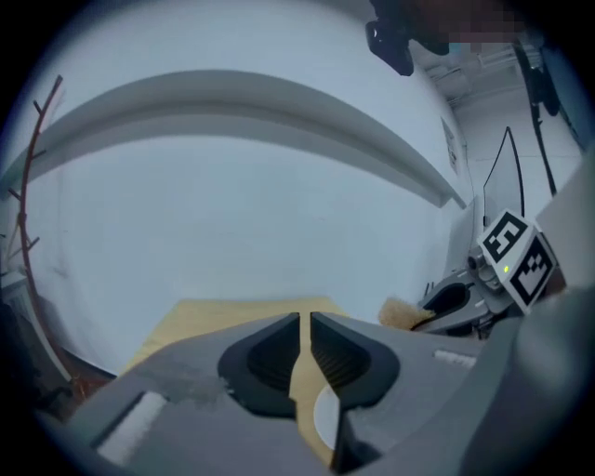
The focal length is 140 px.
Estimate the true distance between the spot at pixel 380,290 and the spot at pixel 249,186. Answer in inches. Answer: 31.7
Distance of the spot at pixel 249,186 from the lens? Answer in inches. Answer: 17.5
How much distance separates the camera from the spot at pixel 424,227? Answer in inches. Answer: 30.4
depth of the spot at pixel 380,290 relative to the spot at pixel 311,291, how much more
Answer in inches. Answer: 5.1
